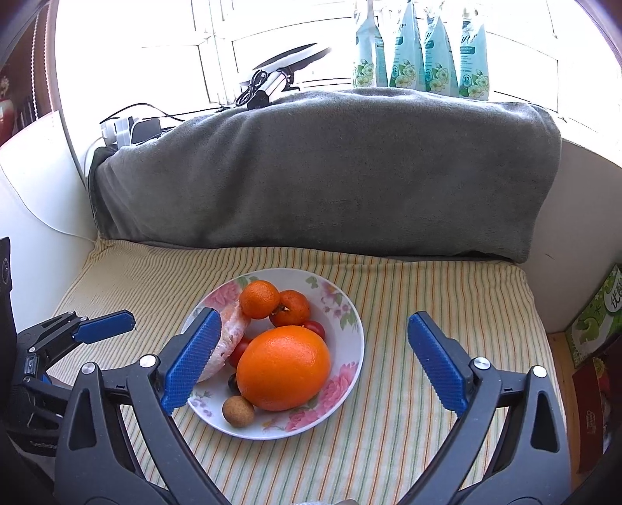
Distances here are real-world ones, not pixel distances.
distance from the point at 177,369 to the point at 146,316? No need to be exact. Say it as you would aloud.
twenty-seven centimetres
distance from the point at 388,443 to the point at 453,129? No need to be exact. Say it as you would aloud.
twenty-eight centimetres
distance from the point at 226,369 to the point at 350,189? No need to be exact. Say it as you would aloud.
twenty-two centimetres
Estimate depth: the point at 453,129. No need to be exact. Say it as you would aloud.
eighteen centimetres
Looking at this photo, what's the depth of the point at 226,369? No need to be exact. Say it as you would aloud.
nineteen centimetres
